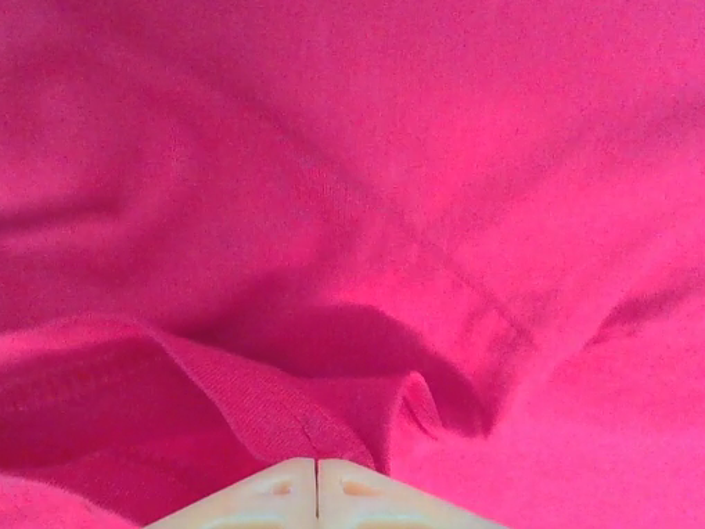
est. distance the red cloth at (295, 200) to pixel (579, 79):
68 millimetres
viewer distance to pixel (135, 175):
110 millimetres
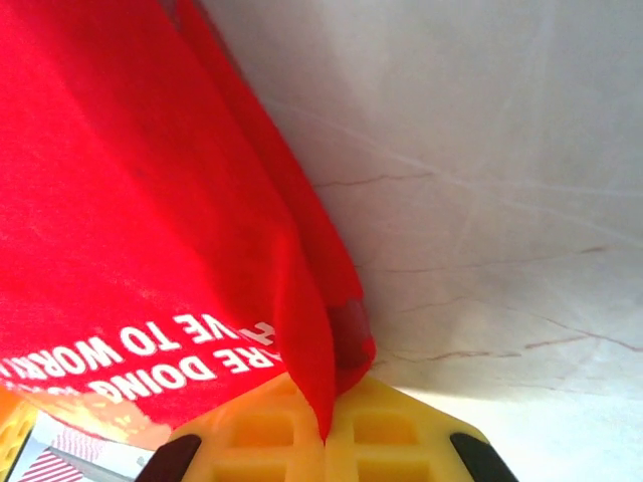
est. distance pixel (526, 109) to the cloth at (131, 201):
56 millimetres
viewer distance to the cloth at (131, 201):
61 millimetres
